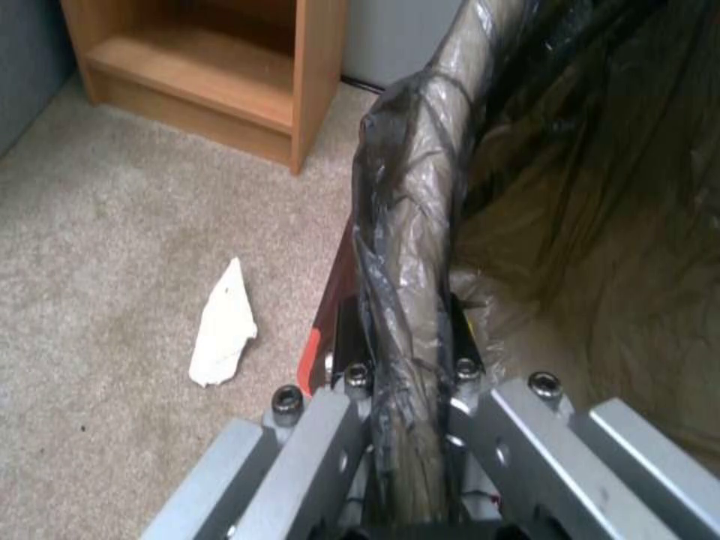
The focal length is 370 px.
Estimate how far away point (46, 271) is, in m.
0.474
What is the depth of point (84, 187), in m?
0.556
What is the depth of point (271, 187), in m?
0.629
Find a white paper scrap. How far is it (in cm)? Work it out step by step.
Pixel: (229, 327)
Opposite edges: (202, 317), (256, 330)
Apparent size = sqrt((256 - 202)**2 + (330 - 317)**2) = 56 px
Real size ~ 6.8 cm
Depth = focal length * real size / apparent size = 370 * 6.8 / 56 = 44.9 cm
